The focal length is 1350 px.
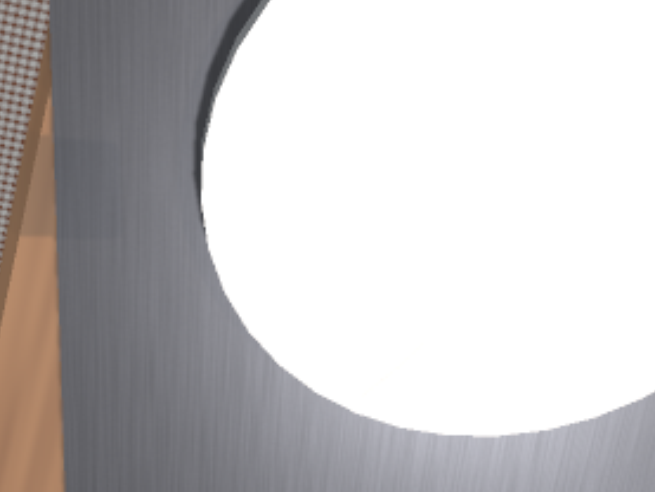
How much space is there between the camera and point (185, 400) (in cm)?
21.7

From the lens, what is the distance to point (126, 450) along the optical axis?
22.0 centimetres

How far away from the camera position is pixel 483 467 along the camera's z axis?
229 millimetres

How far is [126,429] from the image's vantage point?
8.60 inches

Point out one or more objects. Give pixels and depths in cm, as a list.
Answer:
- coaster [519,143]: 19.5 cm

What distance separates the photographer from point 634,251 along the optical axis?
20.6cm

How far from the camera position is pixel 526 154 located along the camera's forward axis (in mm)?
197

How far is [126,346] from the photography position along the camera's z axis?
0.210 meters
